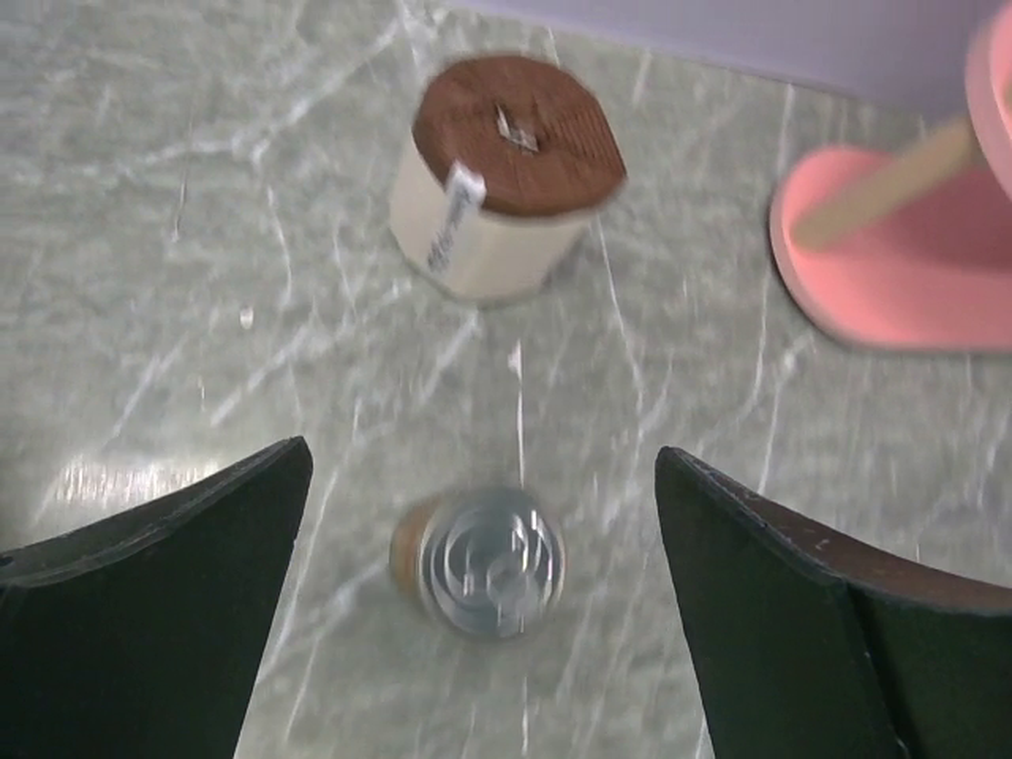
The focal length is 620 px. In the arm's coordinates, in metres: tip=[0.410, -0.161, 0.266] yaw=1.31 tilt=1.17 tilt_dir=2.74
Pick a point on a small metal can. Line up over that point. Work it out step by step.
Small metal can: pixel (476, 554)
Where the gripper would land: (365, 514)
Offset right in the image ~ 0.041 m
Offset up in the image ~ -0.022 m
Image right, in the arm's axes = (cos(yaw), sin(yaw)) = (cos(1.31), sin(1.31)) = (0.258, 0.966)
Image up, in the arm's axes = (-sin(yaw), cos(yaw)) = (-0.966, 0.258)
Move = offset right * image right + offset up * image up = 0.041 * (0.258, 0.966) + (-0.022) * (-0.966, 0.258) = (0.032, 0.034) m
Target = tip + move = (0.410, -0.161) + (0.032, 0.034) = (0.442, -0.127) m
Length of the move = sqrt(0.032**2 + 0.034**2) = 0.047 m
Lined up before the move (within 0.02 m)? 0.047 >= 0.02, so no
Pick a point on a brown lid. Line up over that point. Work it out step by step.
Brown lid: pixel (511, 117)
Where the gripper would land: (365, 514)
Offset right in the image ~ 0.050 m
Offset up in the image ~ 0.208 m
Image right, in the arm's axes = (cos(yaw), sin(yaw)) = (cos(1.31), sin(1.31)) = (0.258, 0.966)
Image up, in the arm's axes = (-sin(yaw), cos(yaw)) = (-0.966, 0.258)
Move = offset right * image right + offset up * image up = 0.050 * (0.258, 0.966) + 0.208 * (-0.966, 0.258) = (-0.188, 0.102) m
Target = tip + move = (0.410, -0.161) + (-0.188, 0.102) = (0.222, -0.059) m
Length of the move = sqrt((-0.188)**2 + 0.102**2) = 0.214 m
Lined up before the move (within 0.02 m)? 0.214 >= 0.02, so no
